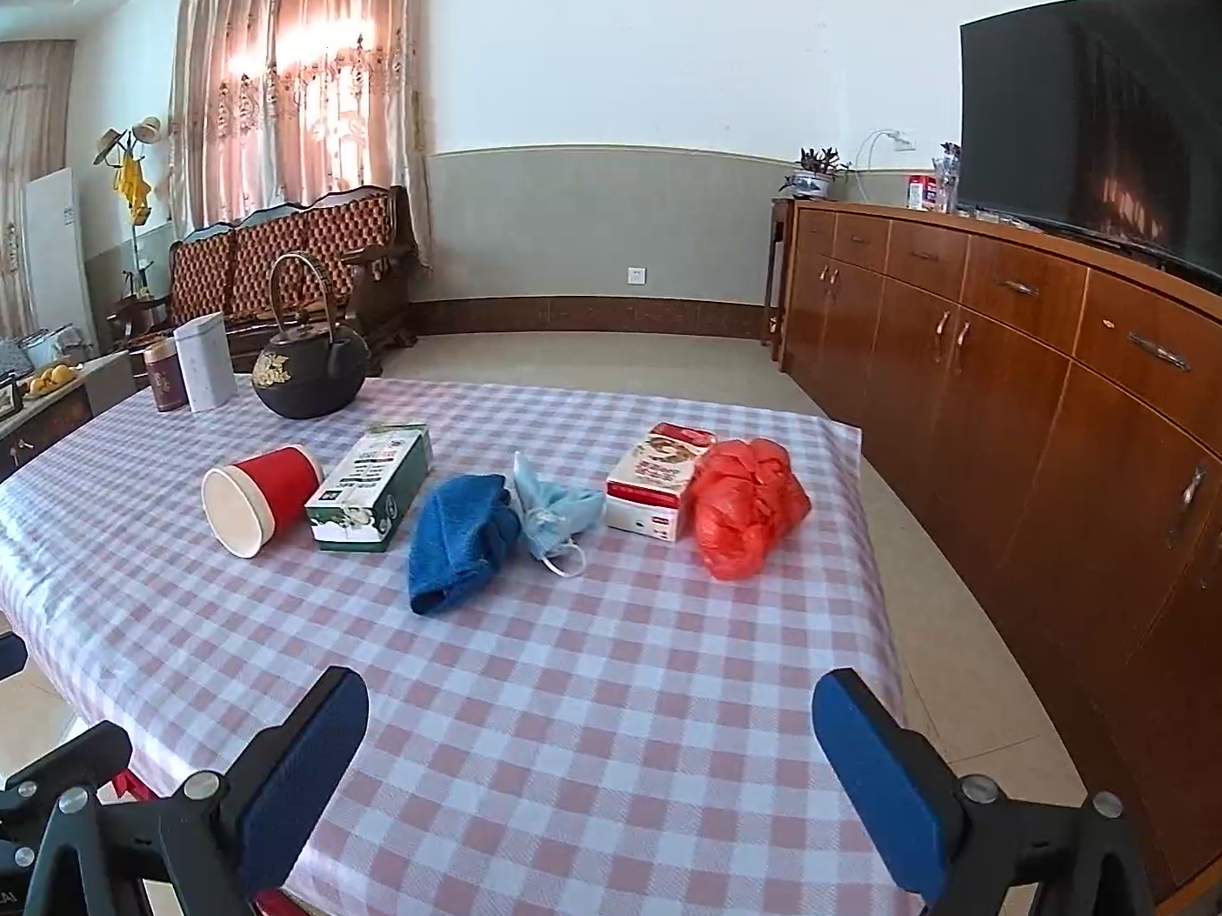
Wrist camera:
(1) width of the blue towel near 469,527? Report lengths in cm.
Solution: about 6.0 cm
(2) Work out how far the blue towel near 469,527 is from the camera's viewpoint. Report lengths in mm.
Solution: about 288 mm
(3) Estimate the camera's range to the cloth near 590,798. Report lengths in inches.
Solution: about 7.7 in
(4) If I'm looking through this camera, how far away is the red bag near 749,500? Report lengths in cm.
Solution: about 30.6 cm
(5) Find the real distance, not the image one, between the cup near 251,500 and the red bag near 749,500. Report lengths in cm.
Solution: about 32.0 cm
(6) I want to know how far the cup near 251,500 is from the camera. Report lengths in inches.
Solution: about 12.1 in
